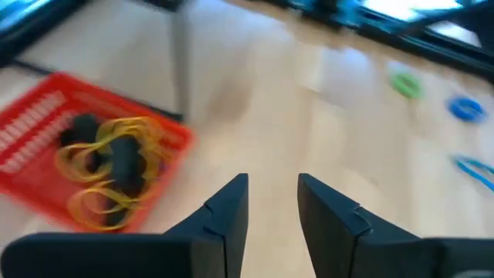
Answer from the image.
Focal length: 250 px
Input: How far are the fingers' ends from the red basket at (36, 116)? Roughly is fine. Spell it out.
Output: twenty-five centimetres
